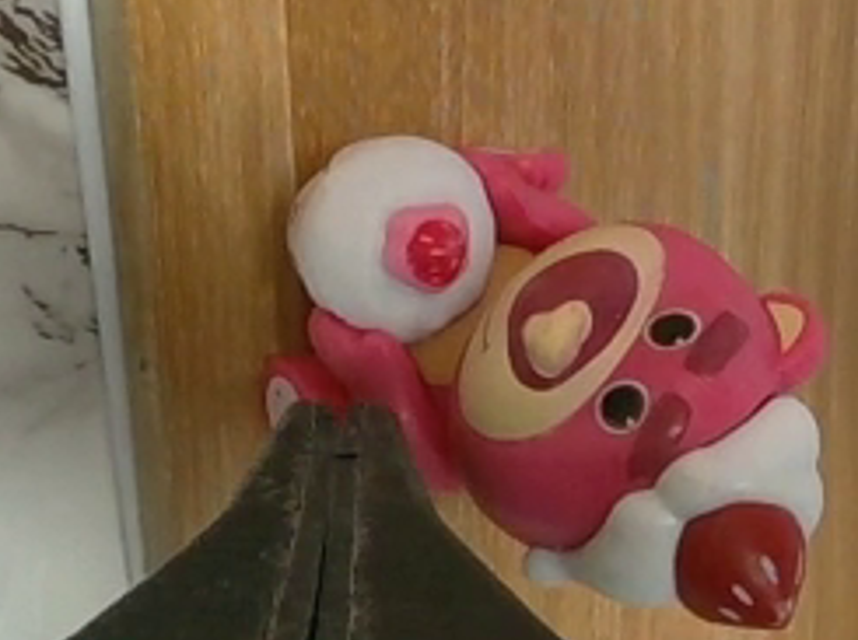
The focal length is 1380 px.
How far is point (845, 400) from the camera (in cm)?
24.0
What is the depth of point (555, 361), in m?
0.145
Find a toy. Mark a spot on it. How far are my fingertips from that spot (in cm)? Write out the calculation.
Where the fingertips would meet: pixel (341, 434), depth ≈ 14.9 cm
Toy: pixel (586, 375), depth ≈ 14.4 cm
Ahead = object depth - fingertip depth = 14.4 - 14.9 = -0.5 cm
Right of the fingertips ≈ 2.6 cm
Down from the fingertips ≈ -0.7 cm
Distance = √(ahead² + right² + down²) = √((-0.5)² + 2.6² + (-0.7)²) = 2.7 cm
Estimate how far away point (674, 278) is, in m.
0.146
